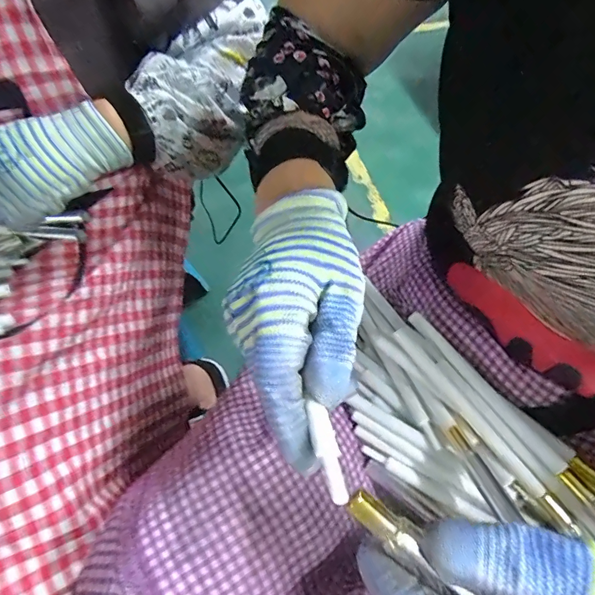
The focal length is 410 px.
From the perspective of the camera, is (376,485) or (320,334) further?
(376,485)

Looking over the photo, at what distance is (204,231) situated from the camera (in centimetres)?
76.1

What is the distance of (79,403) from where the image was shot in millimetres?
400

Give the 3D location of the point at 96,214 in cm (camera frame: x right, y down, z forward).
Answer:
(-22.1, -9.2, 45.7)

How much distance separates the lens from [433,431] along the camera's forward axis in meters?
0.297

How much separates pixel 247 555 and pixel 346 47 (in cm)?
35.1

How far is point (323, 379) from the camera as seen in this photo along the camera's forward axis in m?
0.196

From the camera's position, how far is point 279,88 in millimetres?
273

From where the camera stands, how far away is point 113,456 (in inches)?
17.08

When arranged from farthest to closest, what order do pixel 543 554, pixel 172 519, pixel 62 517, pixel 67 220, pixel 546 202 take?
1. pixel 67 220
2. pixel 62 517
3. pixel 172 519
4. pixel 546 202
5. pixel 543 554

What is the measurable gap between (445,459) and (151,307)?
360mm

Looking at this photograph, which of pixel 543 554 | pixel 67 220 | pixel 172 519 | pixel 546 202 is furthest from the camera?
pixel 67 220

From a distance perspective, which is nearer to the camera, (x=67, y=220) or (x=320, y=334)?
(x=320, y=334)

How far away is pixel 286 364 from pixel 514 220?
0.128 meters

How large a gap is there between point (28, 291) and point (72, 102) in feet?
0.623

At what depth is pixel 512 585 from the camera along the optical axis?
15.0 cm

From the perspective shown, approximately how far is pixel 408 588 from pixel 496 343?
0.606 ft

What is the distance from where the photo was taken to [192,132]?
40.2 centimetres

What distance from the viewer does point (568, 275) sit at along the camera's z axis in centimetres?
18.8

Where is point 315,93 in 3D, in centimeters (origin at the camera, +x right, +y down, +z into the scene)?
(1.2, -13.7, 27.6)

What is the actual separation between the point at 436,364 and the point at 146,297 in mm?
340

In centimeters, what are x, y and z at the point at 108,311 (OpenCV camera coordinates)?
(-19.7, 1.4, 43.6)

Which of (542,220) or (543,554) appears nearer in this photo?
(543,554)
